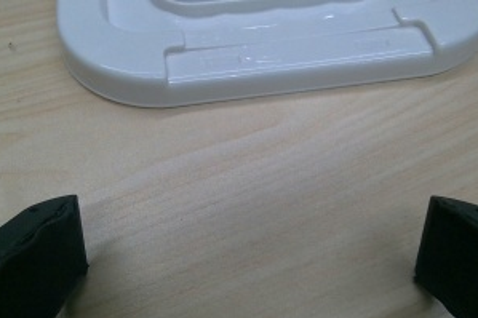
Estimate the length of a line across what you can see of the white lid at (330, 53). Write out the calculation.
Real size: about 14.6 cm
Opposite edges: (66, 53), (474, 53)
Size in pixels = 474 - 66 = 408 px
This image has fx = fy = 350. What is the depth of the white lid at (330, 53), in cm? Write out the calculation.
Depth = focal length * real size / size in pixels = 350 * 14.6 / 408 = 12.5 cm
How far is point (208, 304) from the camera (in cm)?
9.3
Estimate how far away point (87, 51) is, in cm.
11.6
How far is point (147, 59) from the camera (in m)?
0.115
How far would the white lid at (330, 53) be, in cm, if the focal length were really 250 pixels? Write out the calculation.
Depth = focal length * real size / size in pixels = 250 * 14.6 / 408 = 8.9 cm
